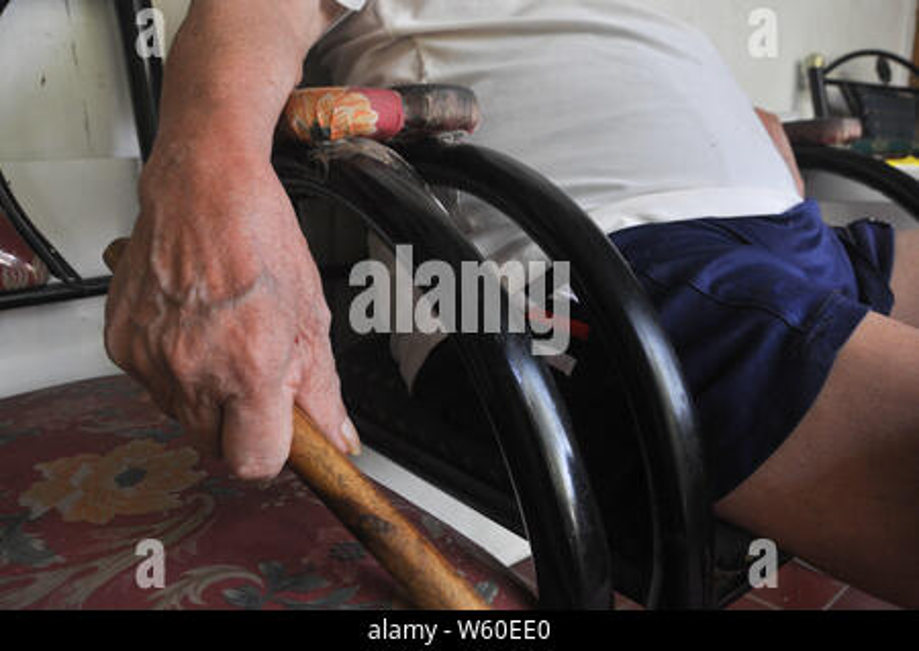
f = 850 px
nearer item, the black chair armrest at column 489, row 368 vs the blue shorts at column 758, row 317 = The black chair armrest
the wooden walking stick at column 368, row 513 distance from lens = 16.6 inches
line length the curved black tube at column 623, row 349 to the blue shorts at column 758, row 317 = 4.4 inches
line length the wooden walking stick at column 368, row 513 to the black chair armrest at column 489, row 368 = 3.8 inches
